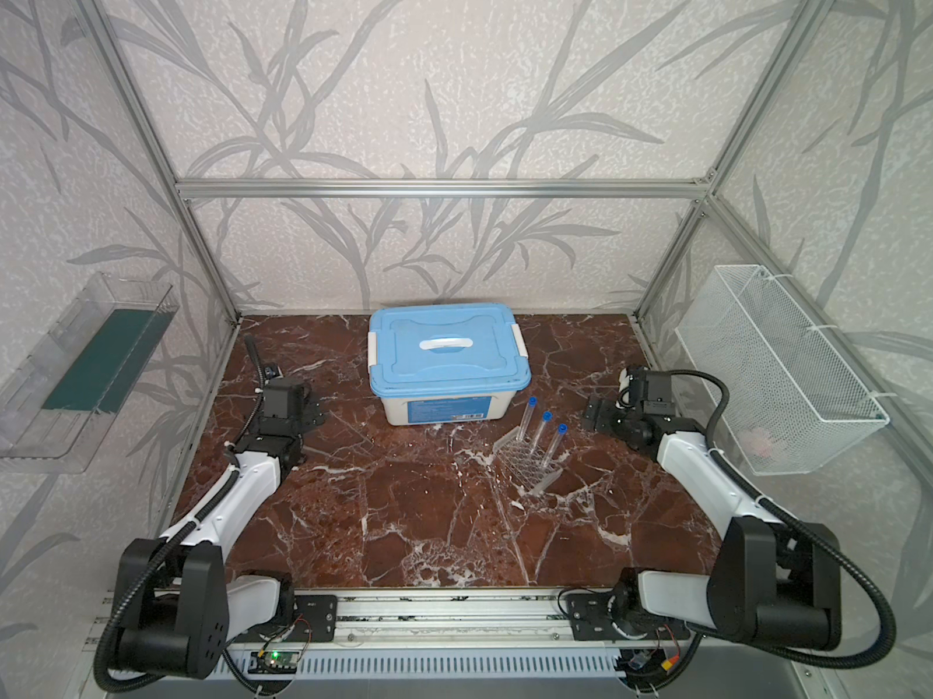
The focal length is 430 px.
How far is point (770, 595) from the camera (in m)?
0.420
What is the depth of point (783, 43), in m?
0.761
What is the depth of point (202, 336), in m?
1.126
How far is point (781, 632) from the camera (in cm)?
41.8
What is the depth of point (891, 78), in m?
0.622
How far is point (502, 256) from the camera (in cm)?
114.4
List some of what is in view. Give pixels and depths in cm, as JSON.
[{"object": "clear acrylic test tube rack", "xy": [532, 471], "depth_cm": 90.7}, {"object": "white wire mesh basket", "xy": [787, 399], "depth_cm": 64.3}]
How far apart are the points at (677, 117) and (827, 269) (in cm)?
40.4
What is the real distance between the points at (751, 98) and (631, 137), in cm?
21.4
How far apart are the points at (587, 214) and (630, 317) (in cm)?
37.7
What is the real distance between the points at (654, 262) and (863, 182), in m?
0.495
